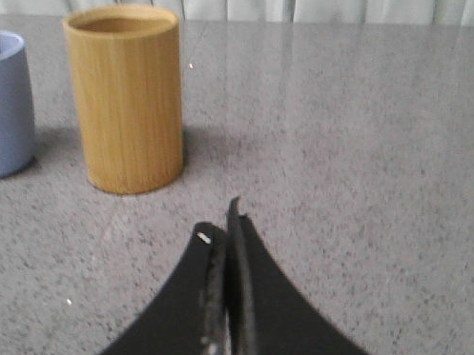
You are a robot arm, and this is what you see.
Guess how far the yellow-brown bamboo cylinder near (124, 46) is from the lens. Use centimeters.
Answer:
Approx. 30.6 cm
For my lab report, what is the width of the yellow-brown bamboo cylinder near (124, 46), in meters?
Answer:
Approx. 0.076 m
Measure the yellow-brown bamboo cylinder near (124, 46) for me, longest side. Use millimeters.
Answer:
Approx. 146 mm
